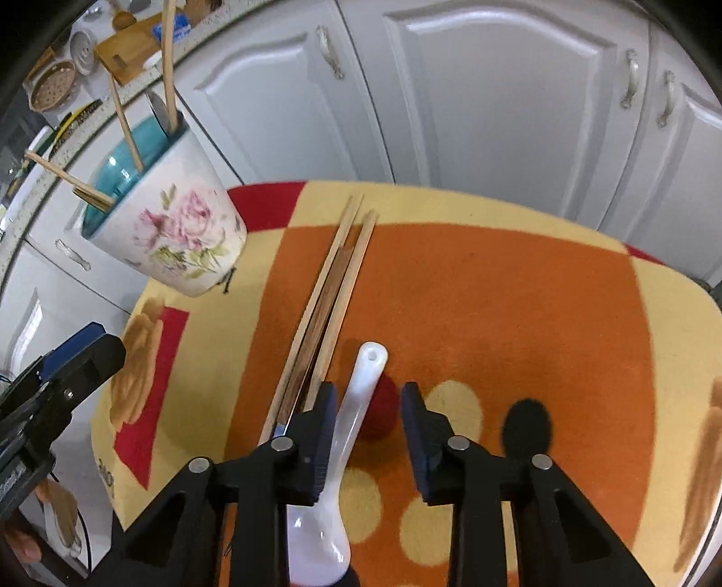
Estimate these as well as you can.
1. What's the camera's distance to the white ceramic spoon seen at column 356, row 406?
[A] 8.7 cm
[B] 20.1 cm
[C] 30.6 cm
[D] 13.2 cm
[D] 13.2 cm
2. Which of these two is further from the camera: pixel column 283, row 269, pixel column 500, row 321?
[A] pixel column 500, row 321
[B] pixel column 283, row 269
[B] pixel column 283, row 269
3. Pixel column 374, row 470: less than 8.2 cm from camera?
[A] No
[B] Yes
[A] No
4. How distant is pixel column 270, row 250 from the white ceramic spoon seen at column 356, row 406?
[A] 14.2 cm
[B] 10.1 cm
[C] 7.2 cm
[A] 14.2 cm
